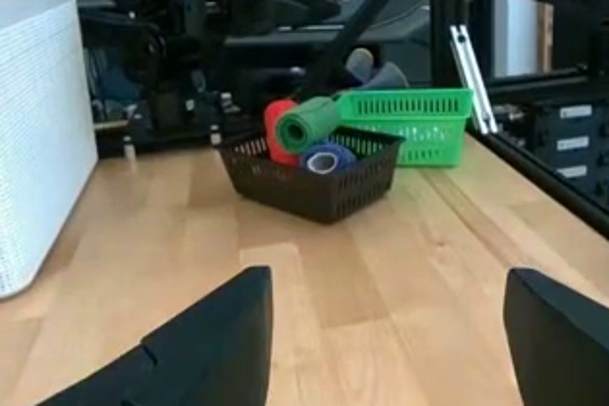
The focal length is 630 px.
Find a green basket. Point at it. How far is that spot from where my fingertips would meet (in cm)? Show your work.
Where the fingertips would meet: at (384, 295), depth ≈ 11.0 cm
Green basket: at (422, 115), depth ≈ 59.9 cm
Forward = object depth - fingertip depth = 59.9 - 11.0 = 48.9 cm
Right of the fingertips ≈ 8.2 cm
Down from the fingertips ≈ -8.7 cm
Straight-line distance = √(forward² + right² + down²) = √(48.9² + 8.2² + (-8.7)²) = 50.3 cm
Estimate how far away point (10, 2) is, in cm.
44.8
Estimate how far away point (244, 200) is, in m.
0.582
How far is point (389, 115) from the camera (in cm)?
60.9
